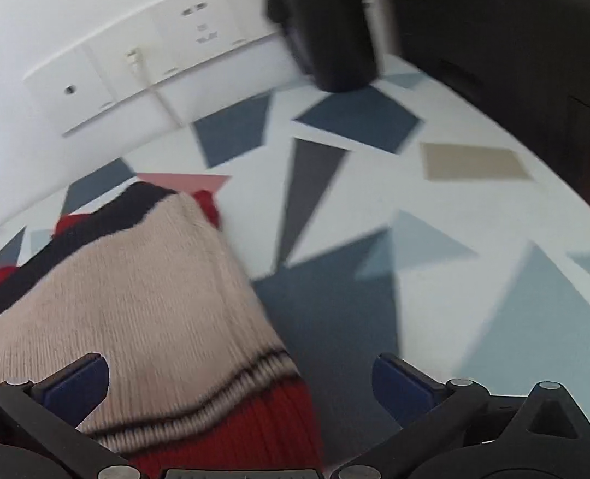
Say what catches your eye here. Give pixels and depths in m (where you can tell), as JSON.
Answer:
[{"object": "thin white cable", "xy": [166, 106]}, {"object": "black box", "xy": [532, 9], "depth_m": 0.242}]

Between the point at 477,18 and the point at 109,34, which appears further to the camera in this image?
the point at 109,34

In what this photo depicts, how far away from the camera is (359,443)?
0.611 feet

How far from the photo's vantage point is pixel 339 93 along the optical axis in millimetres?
426

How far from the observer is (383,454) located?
0.065 metres

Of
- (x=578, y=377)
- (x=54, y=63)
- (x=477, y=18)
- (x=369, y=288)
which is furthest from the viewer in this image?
(x=54, y=63)

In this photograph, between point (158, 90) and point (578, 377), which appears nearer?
point (578, 377)

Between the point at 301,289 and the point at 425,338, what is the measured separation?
8.7 centimetres

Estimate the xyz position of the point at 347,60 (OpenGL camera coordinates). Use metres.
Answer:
(0.060, 0.190, -0.408)

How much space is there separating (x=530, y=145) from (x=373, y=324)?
237 millimetres

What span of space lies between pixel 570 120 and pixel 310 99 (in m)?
0.268

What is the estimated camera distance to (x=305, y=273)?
273mm

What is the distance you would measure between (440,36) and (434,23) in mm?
15

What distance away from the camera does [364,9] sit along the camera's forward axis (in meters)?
0.384

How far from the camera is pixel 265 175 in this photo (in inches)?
14.10

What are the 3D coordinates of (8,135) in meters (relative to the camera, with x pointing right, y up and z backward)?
(-0.351, 0.137, -0.410)

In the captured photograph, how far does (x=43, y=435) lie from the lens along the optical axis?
0.060 m

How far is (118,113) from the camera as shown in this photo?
450mm
